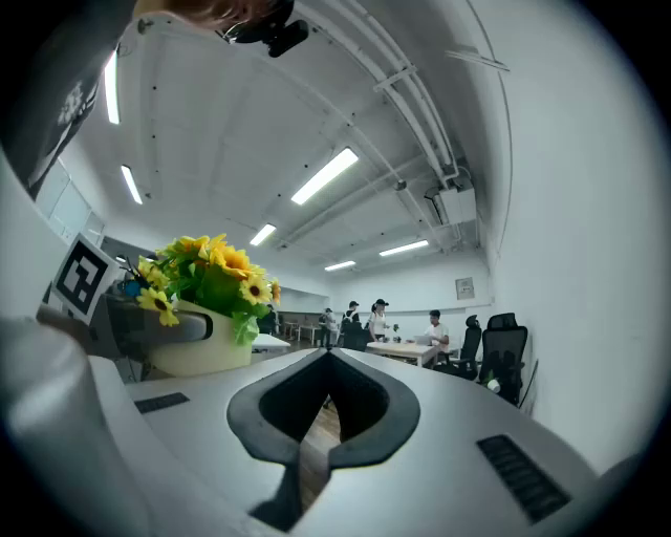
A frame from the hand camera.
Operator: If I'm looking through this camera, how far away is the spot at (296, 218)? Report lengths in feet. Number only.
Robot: 13.2
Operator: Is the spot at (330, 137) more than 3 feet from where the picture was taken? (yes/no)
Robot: yes
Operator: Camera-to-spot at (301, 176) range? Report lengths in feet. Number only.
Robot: 9.1
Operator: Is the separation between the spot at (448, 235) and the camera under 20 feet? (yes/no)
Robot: yes
